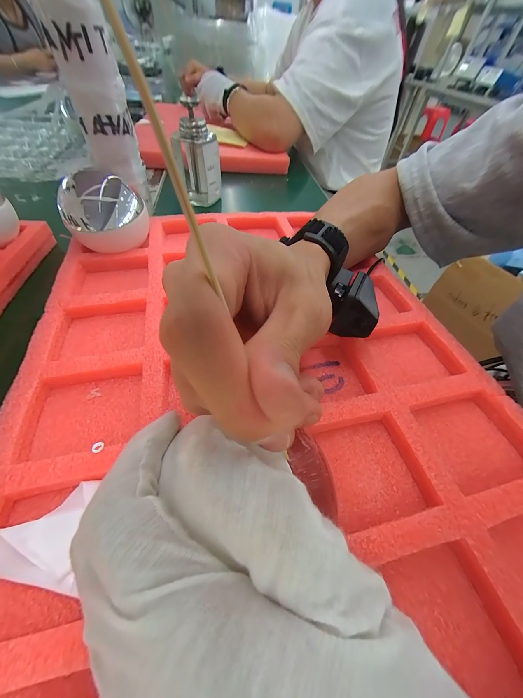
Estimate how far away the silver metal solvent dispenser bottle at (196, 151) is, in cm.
37.0
